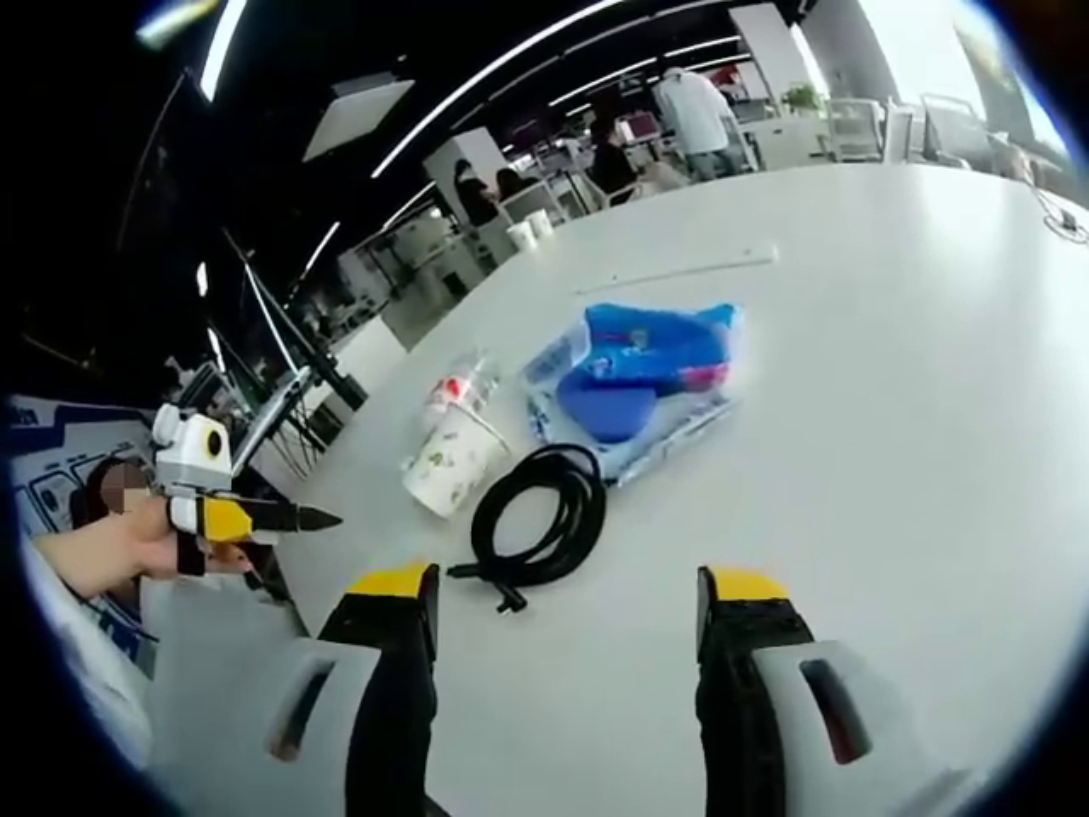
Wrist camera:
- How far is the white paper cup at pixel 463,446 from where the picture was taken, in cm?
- 27.7 centimetres.
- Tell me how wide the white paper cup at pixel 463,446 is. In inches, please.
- 2.2 inches.
